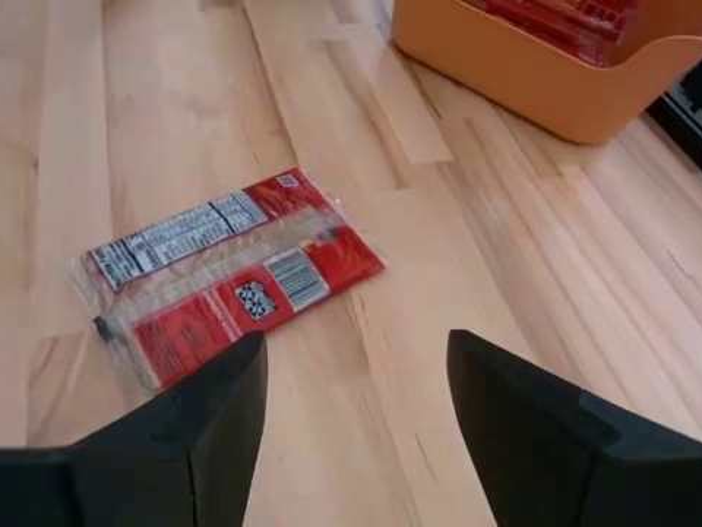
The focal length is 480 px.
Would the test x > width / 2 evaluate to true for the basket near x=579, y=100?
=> Yes
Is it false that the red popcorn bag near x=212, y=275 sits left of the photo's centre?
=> No
